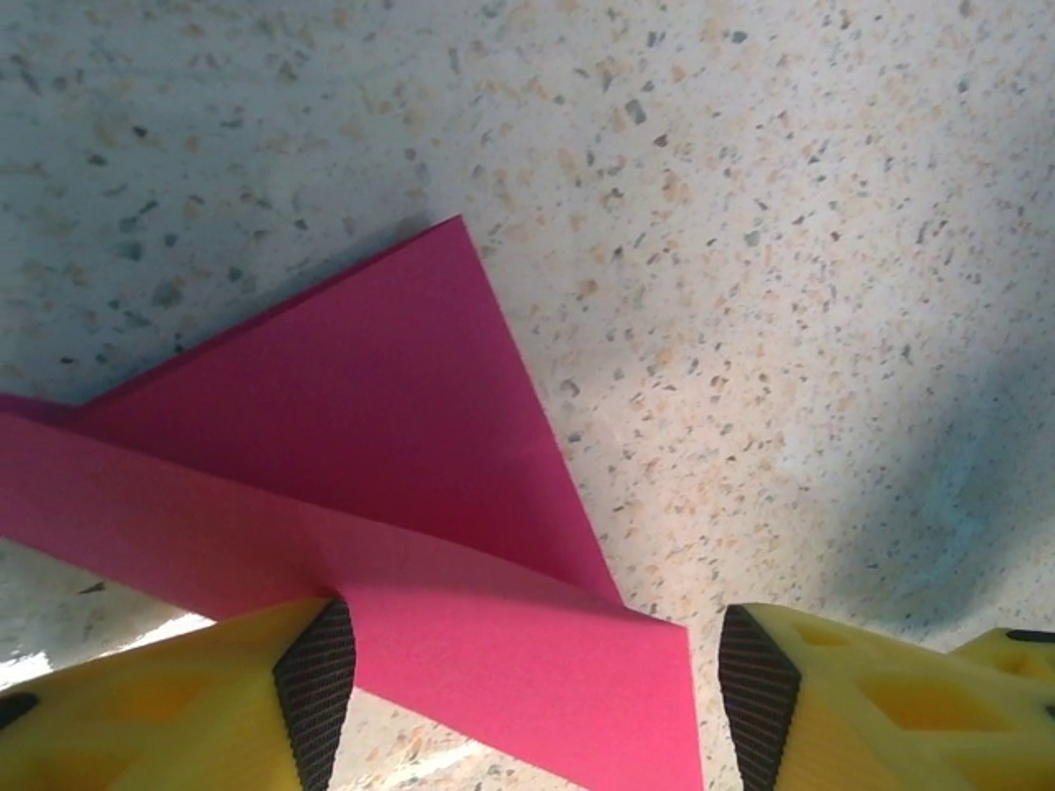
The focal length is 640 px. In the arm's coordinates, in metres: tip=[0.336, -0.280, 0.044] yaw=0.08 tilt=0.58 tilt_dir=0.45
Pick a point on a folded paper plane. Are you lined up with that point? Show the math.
Folded paper plane: pixel (379, 445)
Going straight down, the gripper lands at: (472, 564)
Offset right in the image ≈ -0.013 m
Offset up in the image ≈ 0.022 m
Image right, in the arm's axes = (cos(yaw), sin(yaw)) = (cos(0.08), sin(0.08)) = (0.997, 0.080)
Image up, in the arm's axes = (-sin(yaw), cos(yaw)) = (-0.080, 0.997)
Move = offset right × image right + offset up × image up = -0.013 × (0.997, 0.080) + 0.022 × (-0.080, 0.997) = (-0.015, 0.021) m
New position = tip + move = (0.336, -0.280) + (-0.015, 0.021) = (0.321, -0.259) m
Length of the move = √((-0.015)² + 0.021²) = 0.026 m
Lined up (within 0.02 m)? 0.026 ≥ 0.02, so no
